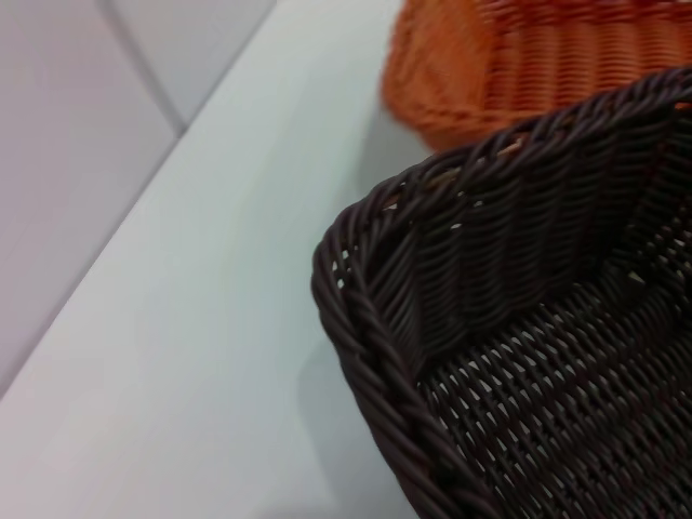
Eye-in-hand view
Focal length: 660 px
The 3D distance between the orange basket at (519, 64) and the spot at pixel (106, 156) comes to 31.5 centimetres.
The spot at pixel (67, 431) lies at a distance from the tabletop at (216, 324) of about 10.7 centimetres.
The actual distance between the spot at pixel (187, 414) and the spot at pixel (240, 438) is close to 3.8 centimetres.
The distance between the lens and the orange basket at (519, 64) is 50.8 centimetres.
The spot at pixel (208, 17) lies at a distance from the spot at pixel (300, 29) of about 8.4 centimetres.
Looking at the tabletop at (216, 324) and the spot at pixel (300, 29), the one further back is the spot at pixel (300, 29).
